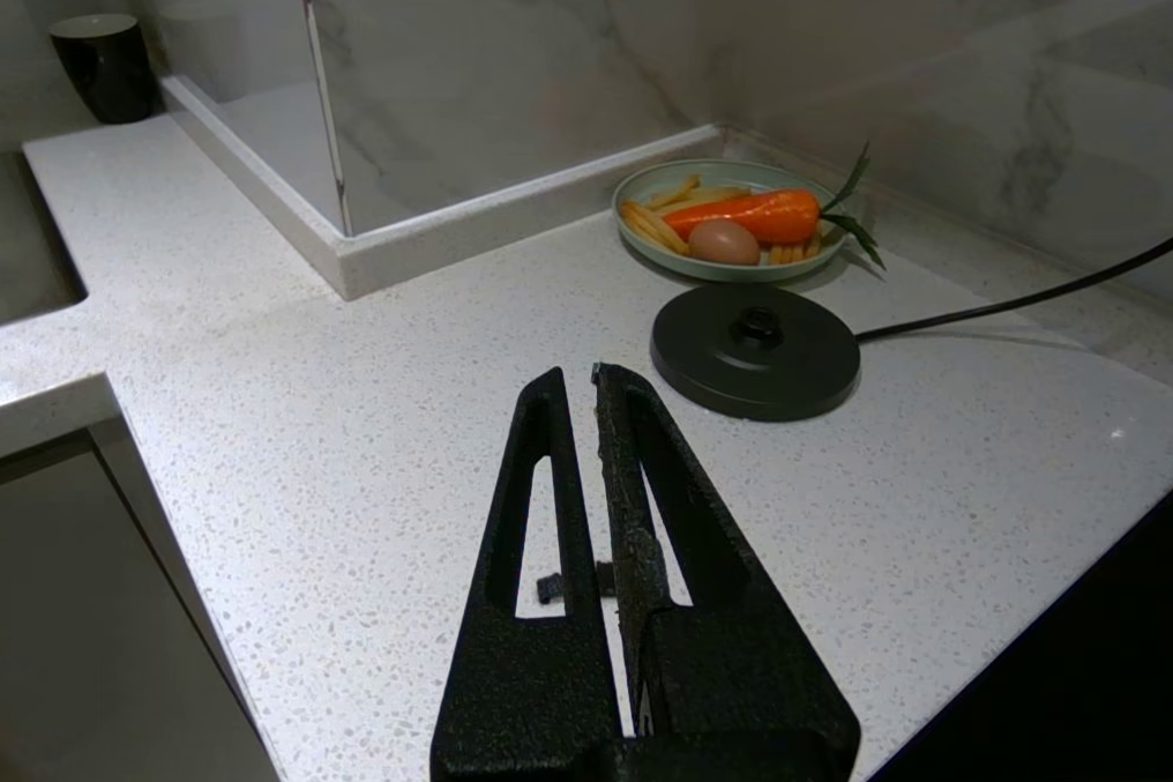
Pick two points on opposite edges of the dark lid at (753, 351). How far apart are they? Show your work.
Actual size ≈ 13.9 cm
Edges: (653, 339), (859, 364)
Apparent size = √((859 - 653)² + (364 - 339)²) = 208 px
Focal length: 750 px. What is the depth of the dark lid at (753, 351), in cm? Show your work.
Distance = focal length · actual size / apparent size = 750 · 13.9 / 208 = 50.1 cm
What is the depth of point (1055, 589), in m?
0.381
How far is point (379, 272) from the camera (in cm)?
59.1
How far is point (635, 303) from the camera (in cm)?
58.2
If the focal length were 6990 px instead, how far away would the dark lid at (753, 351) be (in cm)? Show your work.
Distance = focal length · actual size / apparent size = 6990 · 13.9 / 208 = 467.1 cm
